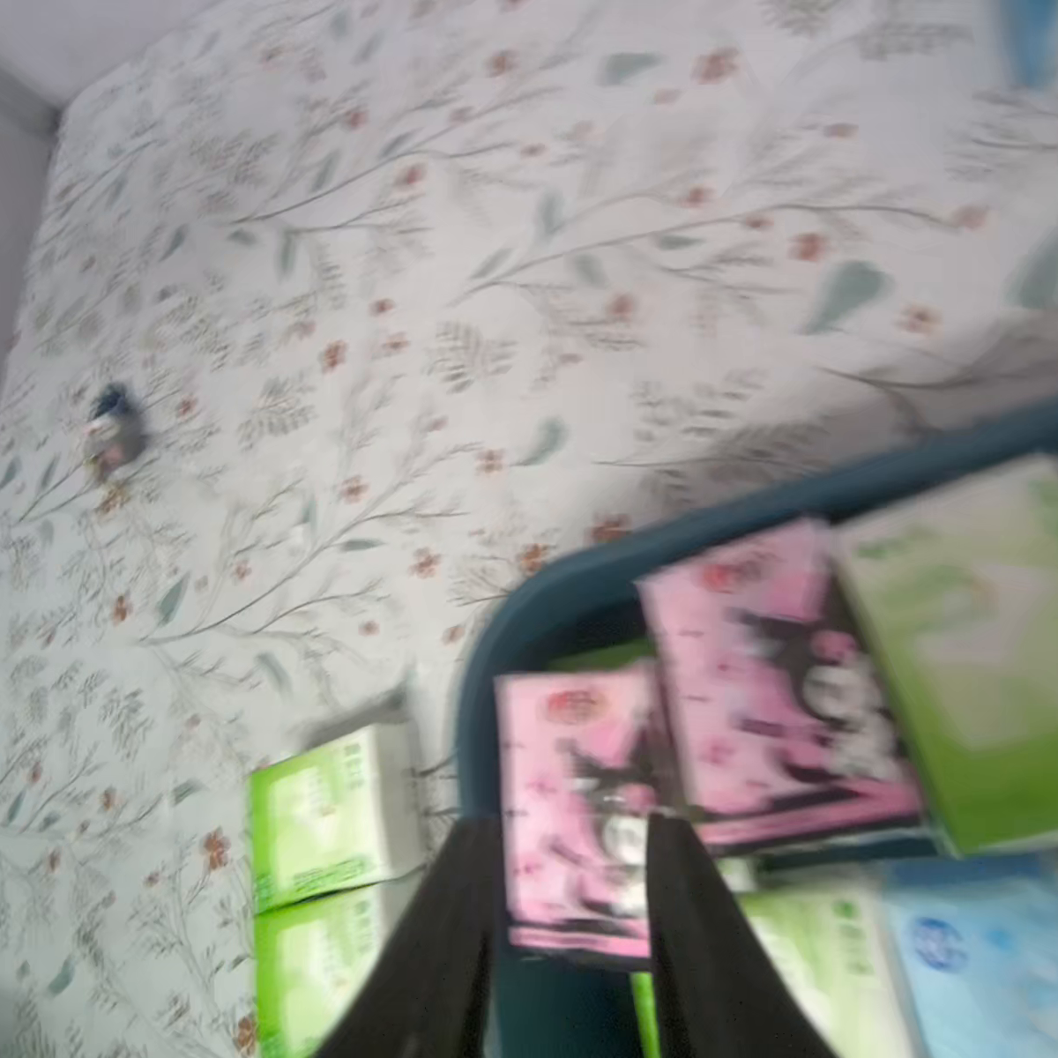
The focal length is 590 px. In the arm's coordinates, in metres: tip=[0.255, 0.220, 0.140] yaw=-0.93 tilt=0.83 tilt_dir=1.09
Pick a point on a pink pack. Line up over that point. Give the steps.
Pink pack: pixel (581, 778)
Spot straight below the gripper: (683, 792)
Error right in the picture ≈ -0.029 m
Error up in the picture ≈ 0.002 m
Picture right, in the arm's axes = (cos(yaw), sin(yaw)) = (cos(-0.93), sin(-0.93)) = (0.598, -0.802)
Picture up, in the arm's axes = (-sin(yaw), cos(yaw)) = (0.802, 0.598)
Move = error right × picture right + error up × picture up = -0.029 × (0.598, -0.802) + 0.002 × (0.802, 0.598) = (-0.016, 0.024) m
New position = tip + move = (0.255, 0.220) + (-0.016, 0.024) = (0.239, 0.244) m
Distance to move = √((-0.016)² + 0.024²) = 0.029 m
Lined up already (within 0.02 m)? 0.029 ≥ 0.02, so no
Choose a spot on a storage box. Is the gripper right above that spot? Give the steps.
Storage box: pixel (555, 587)
Spot straight below the gripper: (683, 792)
Error right in the picture ≈ -0.037 m
Error up in the picture ≈ 0.053 m
Picture right, in the arm's axes = (cos(yaw), sin(yaw)) = (cos(-0.93), sin(-0.93)) = (0.598, -0.802)
Picture up, in the arm's axes = (-sin(yaw), cos(yaw)) = (0.802, 0.598)
Move = error right × picture right + error up × picture up = -0.037 × (0.598, -0.802) + 0.053 × (0.802, 0.598) = (0.020, 0.061) m
New position = tip + move = (0.255, 0.220) + (0.020, 0.061) = (0.275, 0.281) m
Distance to move = √(0.020² + 0.061²) = 0.064 m
Lined up (within 0.02 m)? 0.064 ≥ 0.02, so no
